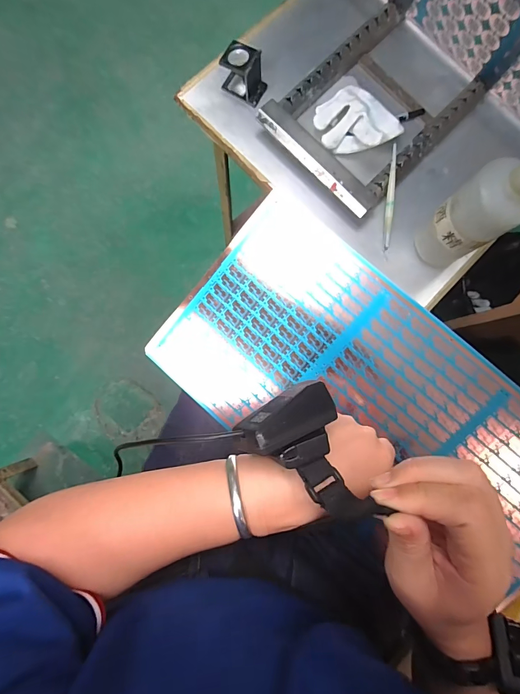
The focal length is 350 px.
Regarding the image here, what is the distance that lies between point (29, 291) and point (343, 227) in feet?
2.988

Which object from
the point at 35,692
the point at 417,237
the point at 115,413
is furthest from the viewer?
the point at 115,413

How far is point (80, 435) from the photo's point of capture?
0.920 meters

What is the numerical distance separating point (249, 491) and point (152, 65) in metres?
1.193

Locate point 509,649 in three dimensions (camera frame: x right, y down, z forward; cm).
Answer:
(15.4, 18.7, 21.4)

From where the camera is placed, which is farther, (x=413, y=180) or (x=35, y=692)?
(x=413, y=180)

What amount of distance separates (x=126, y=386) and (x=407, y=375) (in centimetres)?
77.1

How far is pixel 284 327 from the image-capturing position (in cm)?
39.2

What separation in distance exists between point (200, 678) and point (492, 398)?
349mm

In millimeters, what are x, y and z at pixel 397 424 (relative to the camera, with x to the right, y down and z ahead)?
(150, 85, 378)

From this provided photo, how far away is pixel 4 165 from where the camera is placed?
37.94 inches

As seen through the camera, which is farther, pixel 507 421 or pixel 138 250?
pixel 138 250

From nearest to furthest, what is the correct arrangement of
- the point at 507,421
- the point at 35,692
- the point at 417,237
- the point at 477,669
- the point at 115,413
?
the point at 35,692, the point at 477,669, the point at 507,421, the point at 417,237, the point at 115,413

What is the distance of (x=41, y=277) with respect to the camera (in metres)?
0.936

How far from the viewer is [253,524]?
0.230m

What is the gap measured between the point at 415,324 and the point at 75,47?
1241 millimetres

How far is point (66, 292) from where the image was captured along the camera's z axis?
94.6 cm

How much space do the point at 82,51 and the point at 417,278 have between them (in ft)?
3.783

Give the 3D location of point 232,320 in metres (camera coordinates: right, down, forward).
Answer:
(-0.033, -0.031, 0.408)

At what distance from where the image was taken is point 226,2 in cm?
103.5

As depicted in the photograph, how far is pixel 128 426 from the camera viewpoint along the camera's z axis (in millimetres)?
934

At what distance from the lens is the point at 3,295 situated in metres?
0.960
